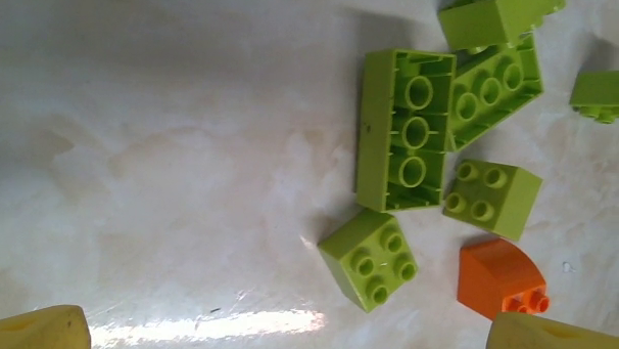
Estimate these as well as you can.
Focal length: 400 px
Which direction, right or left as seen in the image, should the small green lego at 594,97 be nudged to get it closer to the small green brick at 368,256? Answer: left
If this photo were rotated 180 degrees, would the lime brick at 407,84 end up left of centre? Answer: yes
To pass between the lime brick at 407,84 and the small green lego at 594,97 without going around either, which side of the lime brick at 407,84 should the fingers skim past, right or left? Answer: right
